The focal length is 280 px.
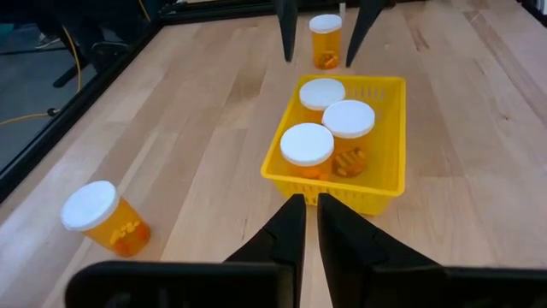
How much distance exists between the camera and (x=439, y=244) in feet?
0.736

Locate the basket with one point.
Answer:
(389, 137)

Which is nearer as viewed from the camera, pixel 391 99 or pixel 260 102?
pixel 391 99

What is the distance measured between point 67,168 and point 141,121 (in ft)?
0.353

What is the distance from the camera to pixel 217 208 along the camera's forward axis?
0.912 ft

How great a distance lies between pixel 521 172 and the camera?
0.257 metres

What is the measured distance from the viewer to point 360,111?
0.812 ft

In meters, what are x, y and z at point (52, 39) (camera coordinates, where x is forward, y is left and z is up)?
(2.885, 2.353, 1.240)

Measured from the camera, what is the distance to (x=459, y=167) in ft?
0.888

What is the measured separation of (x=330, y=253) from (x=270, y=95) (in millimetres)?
331

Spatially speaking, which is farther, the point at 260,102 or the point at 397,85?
the point at 260,102

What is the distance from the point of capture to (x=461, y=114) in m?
0.318

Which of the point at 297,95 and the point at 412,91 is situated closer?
the point at 297,95

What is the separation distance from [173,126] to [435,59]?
38.3 centimetres

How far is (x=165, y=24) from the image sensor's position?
0.621m

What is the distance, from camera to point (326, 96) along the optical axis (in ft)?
0.879

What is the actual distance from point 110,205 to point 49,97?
2650 mm

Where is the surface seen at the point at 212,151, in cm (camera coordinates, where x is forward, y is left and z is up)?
(33.2, 7.6, 0.7)
